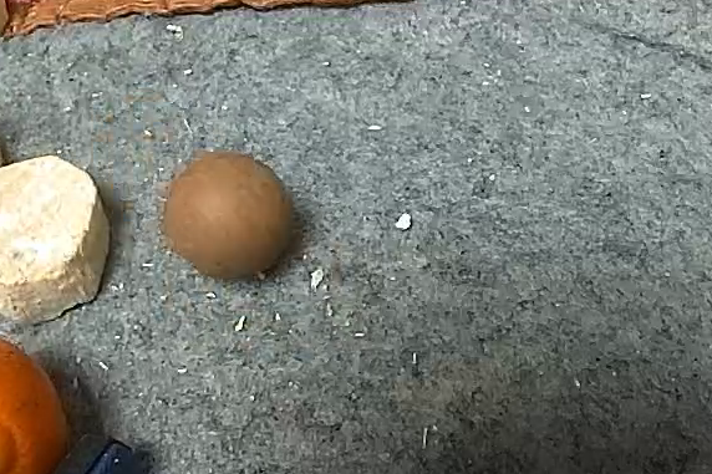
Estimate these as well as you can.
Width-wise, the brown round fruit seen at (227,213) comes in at 2.2 centimeters.
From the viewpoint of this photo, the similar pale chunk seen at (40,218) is 11.9 centimeters away.
